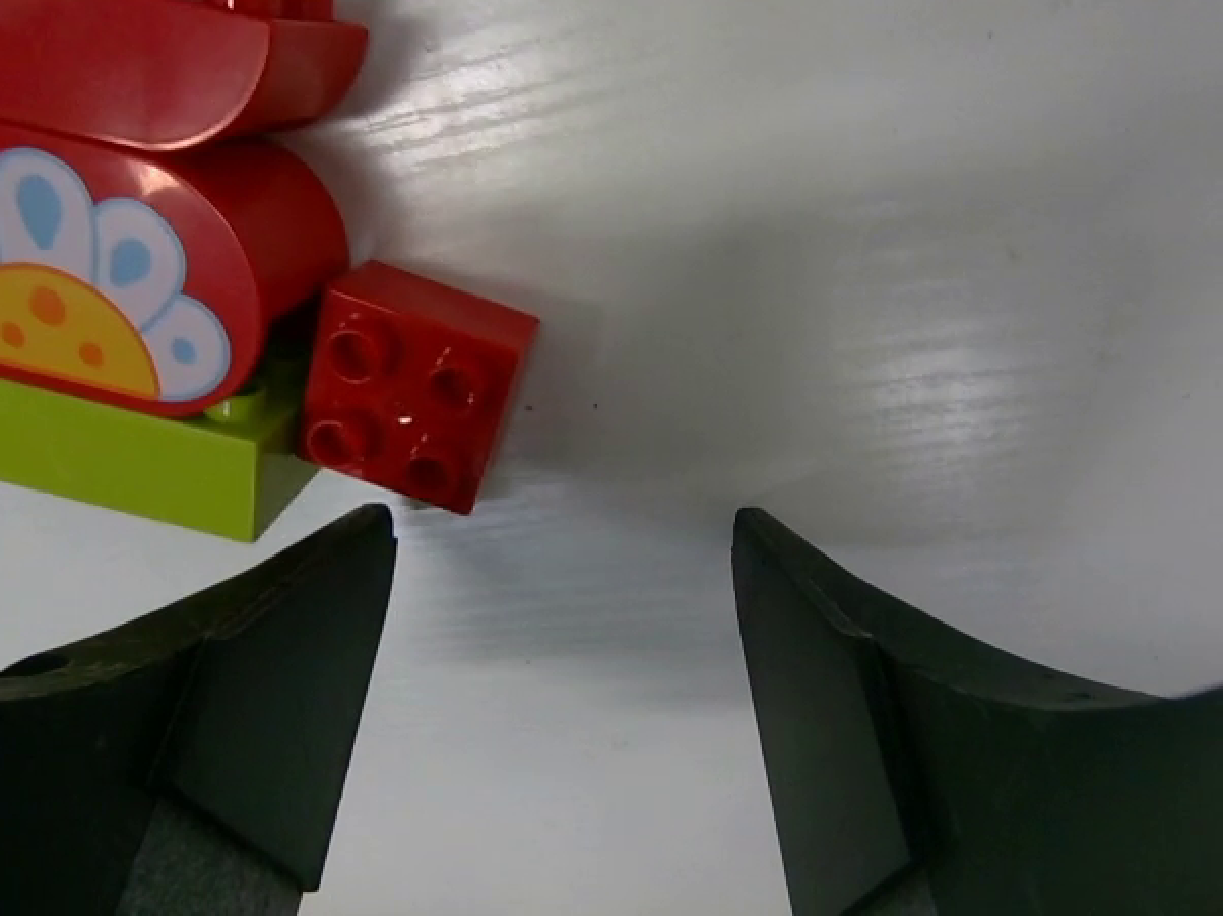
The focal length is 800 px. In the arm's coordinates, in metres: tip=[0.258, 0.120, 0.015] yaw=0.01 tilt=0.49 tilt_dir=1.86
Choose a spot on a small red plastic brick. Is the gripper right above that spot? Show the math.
Small red plastic brick: pixel (417, 362)
Spot straight below the gripper: (565, 511)
Offset right in the image: about -0.019 m
Offset up in the image: about 0.037 m
Image right, in the arm's axes = (cos(yaw), sin(yaw)) = (cos(0.01), sin(0.01)) = (1.000, 0.010)
Image up, in the arm's axes = (-sin(yaw), cos(yaw)) = (-0.010, 1.000)
Move = offset right * image right + offset up * image up = -0.019 * (1.000, 0.010) + 0.037 * (-0.010, 1.000) = (-0.019, 0.037) m
New position = tip + move = (0.258, 0.120) + (-0.019, 0.037) = (0.239, 0.157) m
Length of the move = sqrt((-0.019)^2 + 0.037^2) = 0.042 m
Lined up (within 0.02 m)? 0.042 >= 0.02, so no
